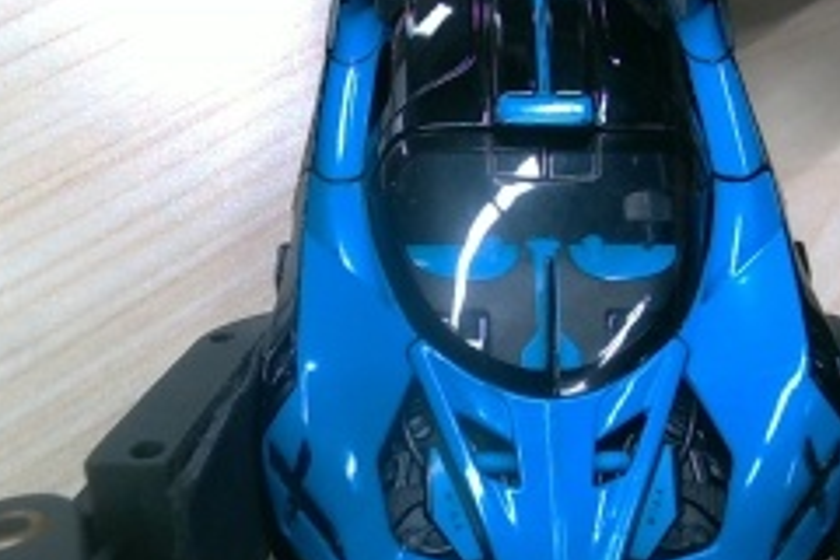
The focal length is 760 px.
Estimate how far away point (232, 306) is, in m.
0.12
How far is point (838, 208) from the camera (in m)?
0.13
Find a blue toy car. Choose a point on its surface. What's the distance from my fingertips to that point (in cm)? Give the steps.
Where the fingertips would meet: pixel (531, 366), depth ~ 11.4 cm
Blue toy car: pixel (554, 460), depth ~ 7.4 cm
Ahead = object depth - fingertip depth = 7.4 - 11.4 = -4.0 cm
Right of the fingertips ~ -0.1 cm
Down from the fingertips ~ 0.7 cm
Total distance = sqrt(ahead**2 + right**2 + down**2) = sqrt((-4.0)**2 + (-0.1)**2 + 0.7**2) = 4.1 cm
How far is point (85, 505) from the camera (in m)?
0.06
